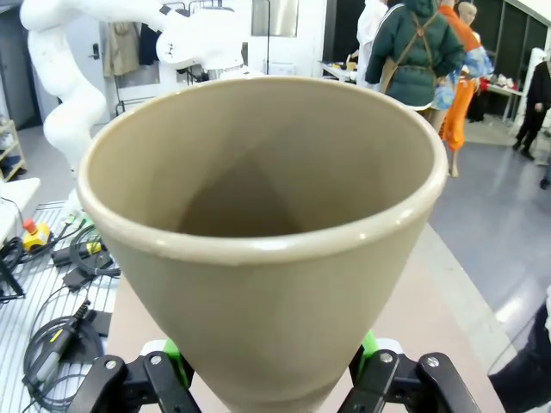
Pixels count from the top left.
Q: Compute the depth of pixel x=416, y=398 in camera coordinates.
Options: 0.02 m | 0.09 m | 0.05 m | 0.03 m
A: 0.09 m
Q: pixel x=109, y=87 or pixel x=85, y=57 nearer to camera
Options: pixel x=85, y=57 | pixel x=109, y=87
A: pixel x=85, y=57
Q: How much farther than pixel x=126, y=25 is pixel x=337, y=57 from the camera?
Options: 0.34 m | 0.91 m | 1.48 m | 0.56 m
A: 0.91 m
Q: In this picture, how far from the camera is pixel x=490, y=24?
Options: 5.89 m | 18.19 m | 3.35 m | 10.35 m
A: 3.35 m
Q: I'm wondering how far pixel x=109, y=87 is from pixel x=416, y=398.
Options: 10.40 m | 2.69 m | 6.62 m | 4.22 m
A: 4.22 m
